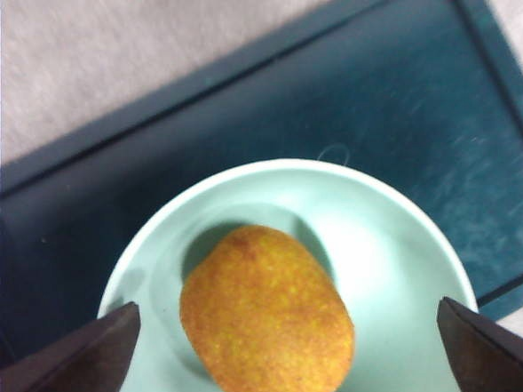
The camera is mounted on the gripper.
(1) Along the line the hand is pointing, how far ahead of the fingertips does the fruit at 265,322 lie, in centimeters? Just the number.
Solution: 1.5
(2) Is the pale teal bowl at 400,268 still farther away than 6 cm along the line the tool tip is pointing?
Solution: No.
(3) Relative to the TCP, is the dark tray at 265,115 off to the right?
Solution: No.
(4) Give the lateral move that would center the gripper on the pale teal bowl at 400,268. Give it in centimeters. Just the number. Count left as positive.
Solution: -4.4
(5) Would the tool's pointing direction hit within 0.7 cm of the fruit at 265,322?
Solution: No.
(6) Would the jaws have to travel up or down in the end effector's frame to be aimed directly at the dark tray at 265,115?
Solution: up
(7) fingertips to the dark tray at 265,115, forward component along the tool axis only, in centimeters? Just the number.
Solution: 9.0
